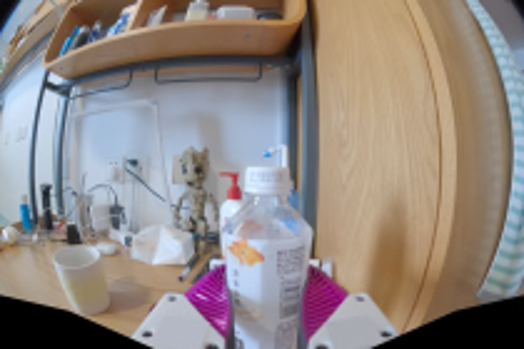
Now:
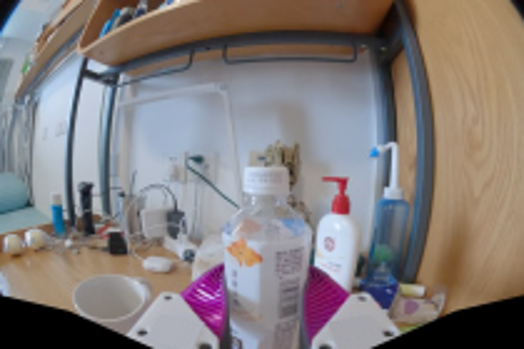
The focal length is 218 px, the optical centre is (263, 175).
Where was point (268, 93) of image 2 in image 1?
[190, 106]
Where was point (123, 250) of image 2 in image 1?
[78, 240]
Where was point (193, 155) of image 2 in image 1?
[130, 159]
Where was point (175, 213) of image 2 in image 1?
[117, 207]
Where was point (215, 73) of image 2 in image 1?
[149, 88]
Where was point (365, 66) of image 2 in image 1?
[275, 80]
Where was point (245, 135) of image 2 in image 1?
[171, 142]
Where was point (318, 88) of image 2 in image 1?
[231, 101]
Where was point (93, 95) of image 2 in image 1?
[49, 104]
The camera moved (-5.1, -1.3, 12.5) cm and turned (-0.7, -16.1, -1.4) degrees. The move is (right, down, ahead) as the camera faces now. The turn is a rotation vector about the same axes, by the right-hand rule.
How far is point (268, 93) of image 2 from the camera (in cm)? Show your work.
In image 1: (190, 106)
Lens distortion: too large to triangulate
Depth ≈ 53.9 cm
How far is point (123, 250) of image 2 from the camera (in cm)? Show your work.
In image 1: (78, 240)
Lens distortion: too large to triangulate
Depth ≈ 40.7 cm
